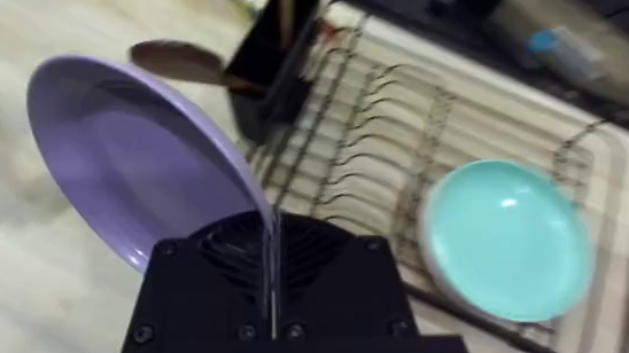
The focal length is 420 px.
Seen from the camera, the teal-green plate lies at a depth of 46.6 cm.
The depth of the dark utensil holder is 47.5 cm.
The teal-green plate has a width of 18.5 cm.
